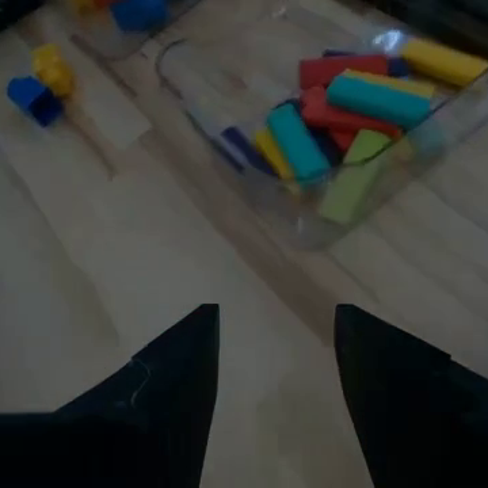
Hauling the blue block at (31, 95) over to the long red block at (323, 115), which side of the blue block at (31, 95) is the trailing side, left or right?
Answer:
Left.
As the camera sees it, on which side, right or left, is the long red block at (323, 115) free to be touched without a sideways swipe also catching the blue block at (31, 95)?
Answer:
Right.
